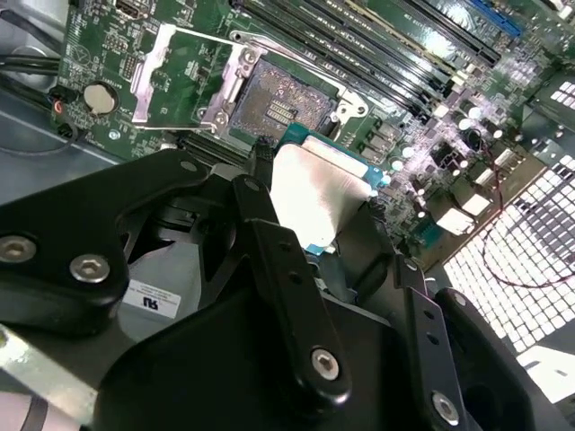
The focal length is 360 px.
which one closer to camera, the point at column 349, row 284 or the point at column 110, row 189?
the point at column 110, row 189
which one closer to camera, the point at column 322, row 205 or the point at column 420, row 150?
the point at column 322, row 205
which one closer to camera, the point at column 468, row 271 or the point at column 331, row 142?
the point at column 331, row 142
